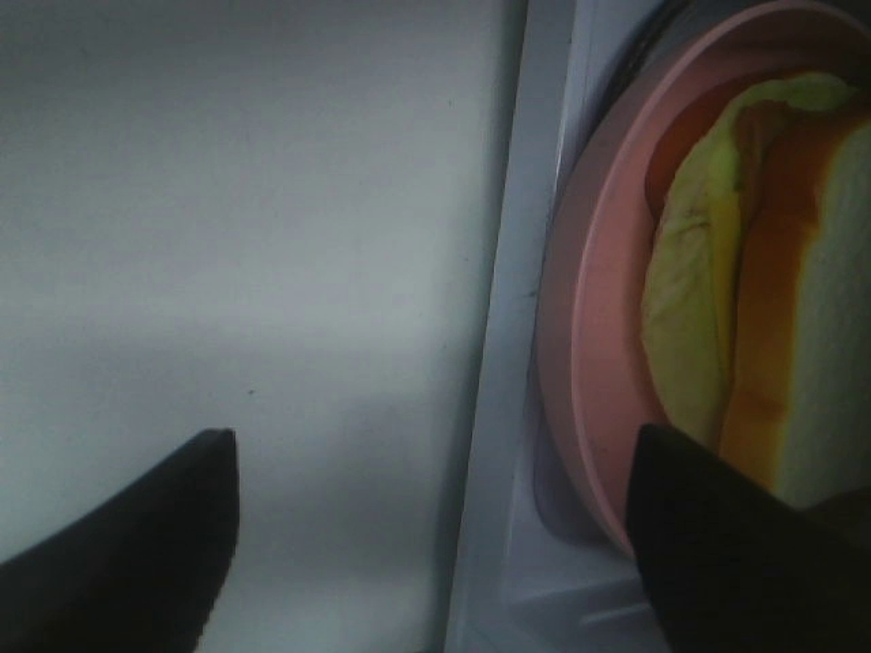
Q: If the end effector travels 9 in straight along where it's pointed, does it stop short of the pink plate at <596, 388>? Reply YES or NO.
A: NO
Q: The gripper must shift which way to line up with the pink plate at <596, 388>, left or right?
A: right
